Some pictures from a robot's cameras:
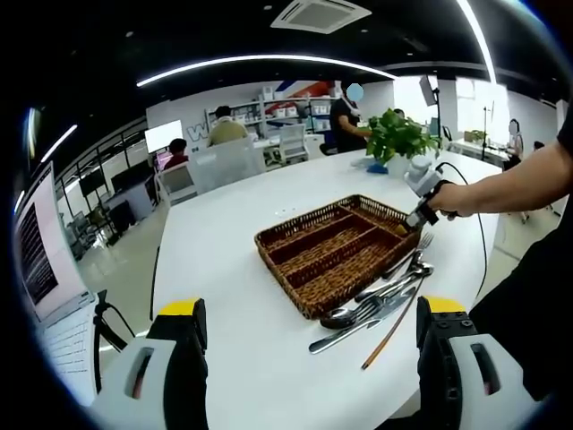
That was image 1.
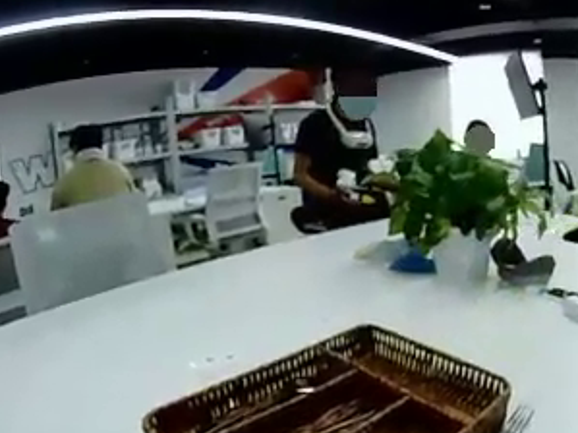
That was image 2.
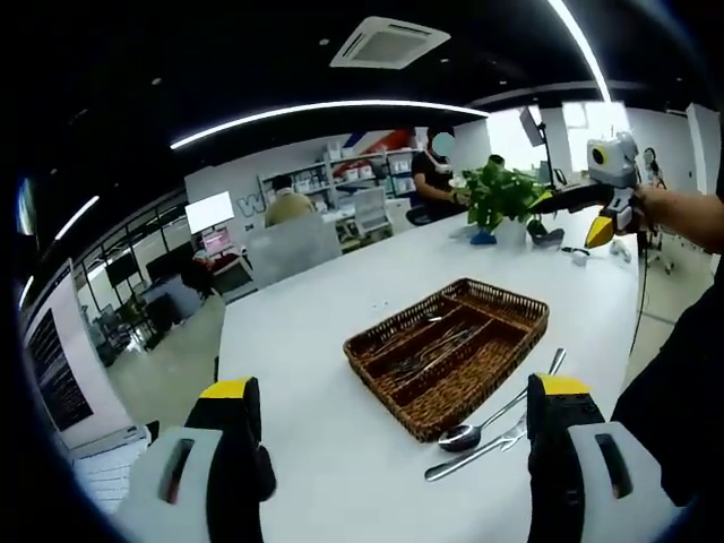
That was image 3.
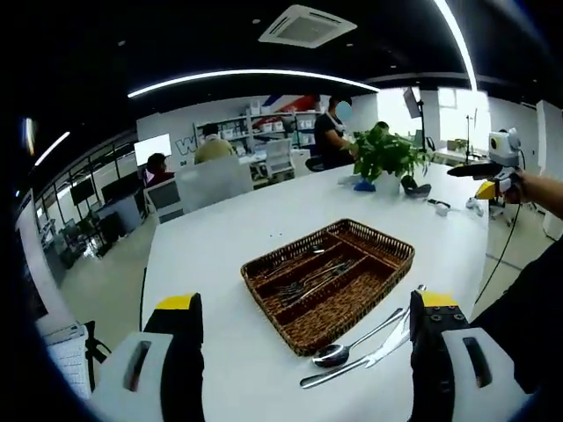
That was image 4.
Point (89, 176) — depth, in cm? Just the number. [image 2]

211.6

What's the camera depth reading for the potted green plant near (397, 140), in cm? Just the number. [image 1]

69.6

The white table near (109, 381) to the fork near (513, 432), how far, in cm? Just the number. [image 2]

58.3

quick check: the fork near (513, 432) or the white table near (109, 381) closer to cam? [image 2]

fork

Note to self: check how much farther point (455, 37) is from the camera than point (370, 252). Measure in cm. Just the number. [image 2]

391.7

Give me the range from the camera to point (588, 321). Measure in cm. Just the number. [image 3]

37.1

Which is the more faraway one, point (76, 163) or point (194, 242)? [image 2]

point (194, 242)

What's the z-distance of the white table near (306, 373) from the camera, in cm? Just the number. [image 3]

45.4

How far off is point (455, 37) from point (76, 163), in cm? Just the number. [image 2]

505.8

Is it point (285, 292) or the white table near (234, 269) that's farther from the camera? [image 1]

white table near (234, 269)

